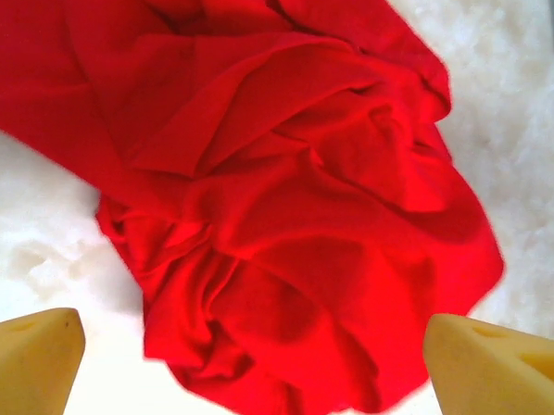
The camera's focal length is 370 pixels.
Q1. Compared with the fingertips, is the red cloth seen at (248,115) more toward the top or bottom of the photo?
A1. Top

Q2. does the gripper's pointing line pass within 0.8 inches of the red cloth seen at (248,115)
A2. No

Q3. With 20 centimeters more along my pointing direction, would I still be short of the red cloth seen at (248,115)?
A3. No

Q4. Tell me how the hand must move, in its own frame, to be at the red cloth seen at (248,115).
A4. Left: 0.1 inches, then up: 1.4 inches, then forward: 3.4 inches

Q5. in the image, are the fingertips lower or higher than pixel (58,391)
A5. Higher

